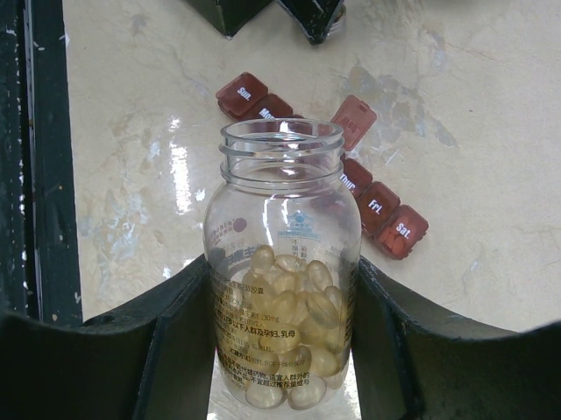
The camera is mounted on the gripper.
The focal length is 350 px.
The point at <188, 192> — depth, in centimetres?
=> 29.6 centimetres.
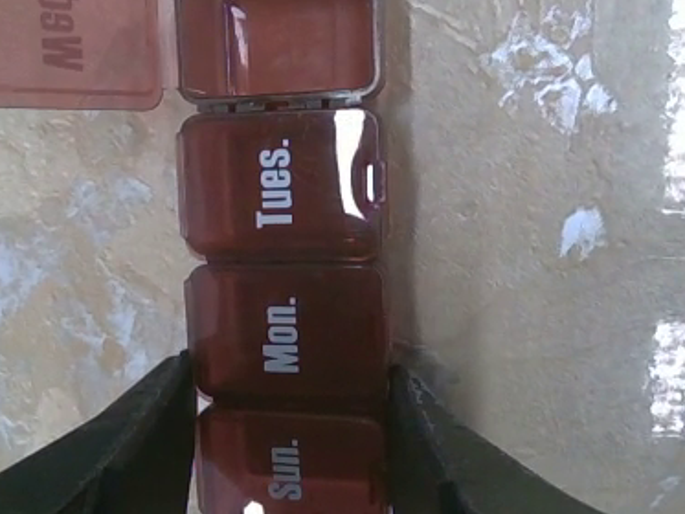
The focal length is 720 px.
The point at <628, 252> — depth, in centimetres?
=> 14.4 centimetres.
